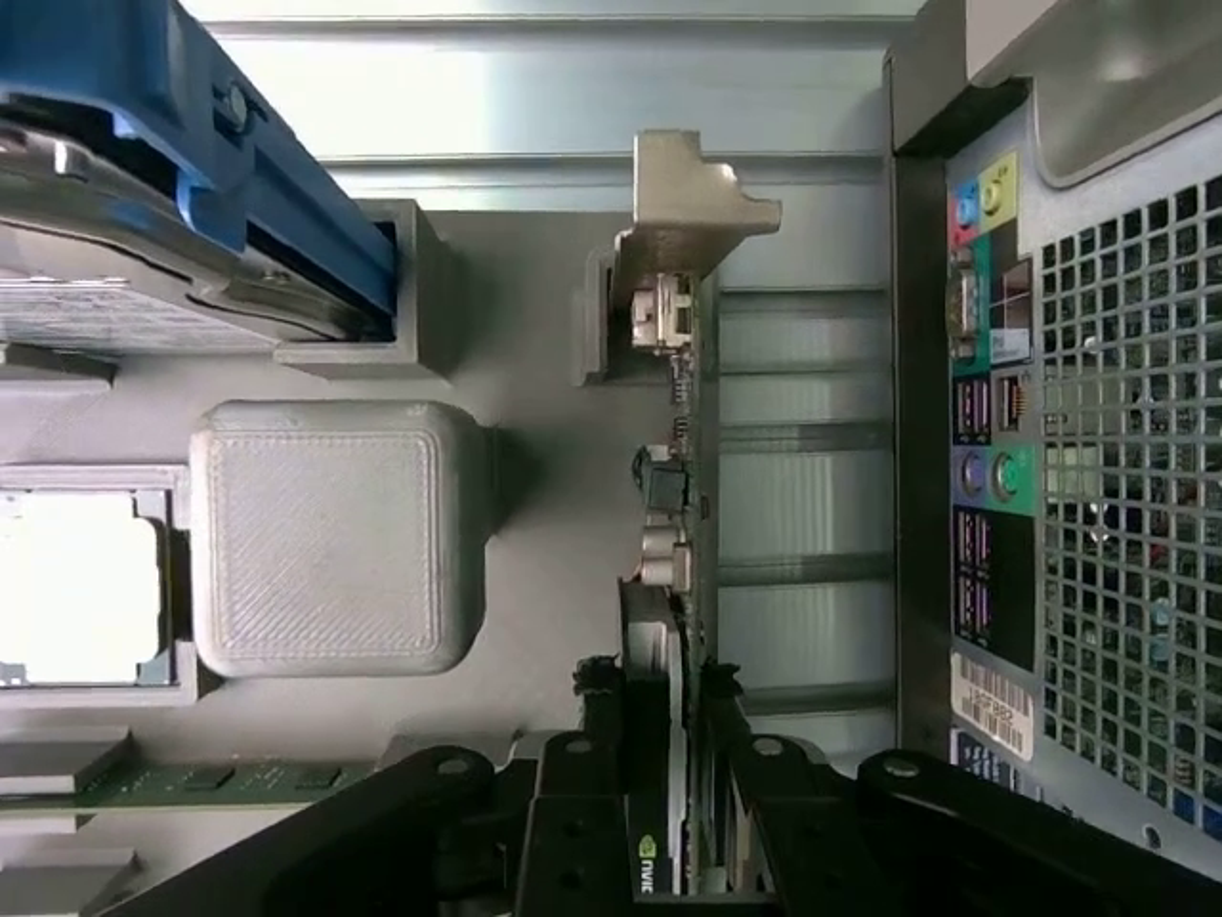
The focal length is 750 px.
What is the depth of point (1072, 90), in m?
0.16
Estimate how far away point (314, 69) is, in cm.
21.6
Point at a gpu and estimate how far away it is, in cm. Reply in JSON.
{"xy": [659, 669], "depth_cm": 14.0}
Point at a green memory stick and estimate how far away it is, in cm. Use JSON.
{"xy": [174, 780], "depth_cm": 20.3}
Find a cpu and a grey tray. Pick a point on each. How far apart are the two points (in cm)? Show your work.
Cpu: at (77, 583), depth: about 19.6 cm
Grey tray: at (526, 365), depth: about 21.4 cm
Difference across the image: about 13.1 cm
Depth difference = 21.4 - 19.6 = 1.8 cm
Straight-line distance = sqrt(difference across the image^2 + depth difference^2) = sqrt(13.1^2 + 1.8^2) = 13.2 cm
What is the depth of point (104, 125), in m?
0.07
